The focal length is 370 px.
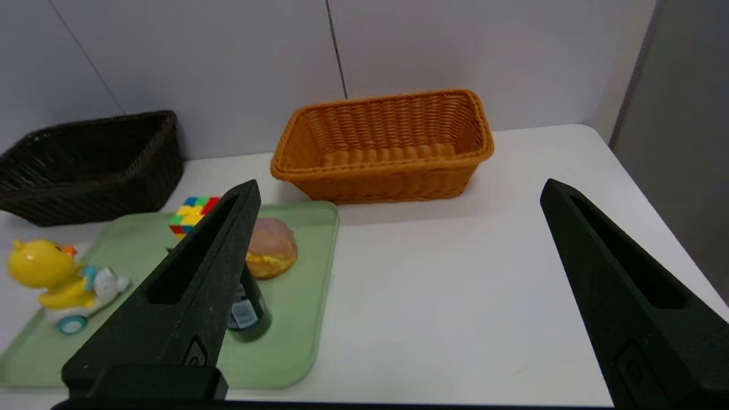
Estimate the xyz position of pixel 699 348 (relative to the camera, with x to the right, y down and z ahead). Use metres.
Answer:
(0.058, 0.025, 0.064)

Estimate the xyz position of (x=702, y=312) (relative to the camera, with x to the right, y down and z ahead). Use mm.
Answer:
(64, 20, 70)

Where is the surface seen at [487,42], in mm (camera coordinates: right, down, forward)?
(174, -239, 534)

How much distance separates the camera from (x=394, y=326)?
0.39 meters

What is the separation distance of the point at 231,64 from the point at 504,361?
555 mm

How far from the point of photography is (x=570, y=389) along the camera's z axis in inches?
12.53

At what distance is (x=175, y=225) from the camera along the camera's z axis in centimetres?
48.2

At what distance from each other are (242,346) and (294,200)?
0.24 metres

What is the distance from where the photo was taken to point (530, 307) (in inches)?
14.94

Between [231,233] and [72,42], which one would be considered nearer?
[231,233]

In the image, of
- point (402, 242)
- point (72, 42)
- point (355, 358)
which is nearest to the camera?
point (355, 358)

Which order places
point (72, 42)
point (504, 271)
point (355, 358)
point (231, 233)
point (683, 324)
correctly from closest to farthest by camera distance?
point (683, 324)
point (231, 233)
point (355, 358)
point (504, 271)
point (72, 42)

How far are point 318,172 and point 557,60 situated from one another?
15.53 inches

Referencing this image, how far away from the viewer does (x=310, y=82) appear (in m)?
0.59

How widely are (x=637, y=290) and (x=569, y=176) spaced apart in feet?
1.63

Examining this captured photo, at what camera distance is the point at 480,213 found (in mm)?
489

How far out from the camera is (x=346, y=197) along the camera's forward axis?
531 millimetres

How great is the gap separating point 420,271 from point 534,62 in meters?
0.36

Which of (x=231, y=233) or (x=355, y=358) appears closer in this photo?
(x=231, y=233)

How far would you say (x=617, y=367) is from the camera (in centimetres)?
7.9

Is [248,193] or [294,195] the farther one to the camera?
[294,195]

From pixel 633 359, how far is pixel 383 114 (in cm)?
55.3

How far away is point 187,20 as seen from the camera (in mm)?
537
